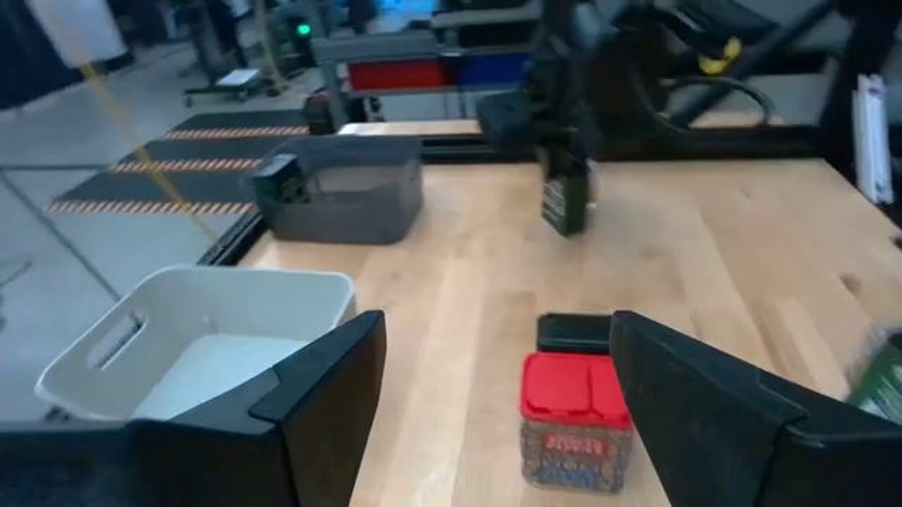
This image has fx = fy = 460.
How far must the end effector move forward until its tips are level with the red-lidded box at x=572, y=420?
=> That'd be 106 mm.
If the gripper were to line up with the dark tin at x=577, y=334, would it shift left or right?
=> I'm going with right.
Robot self-check: advance 220 mm in gripper direction; still short of the dark tin at x=577, y=334? Yes or no?
=> no
Before approaching the red-lidded box at x=572, y=420, how far must I move horizontally and vertically to be lined up?
=> Slide 53 mm right and 112 mm down.
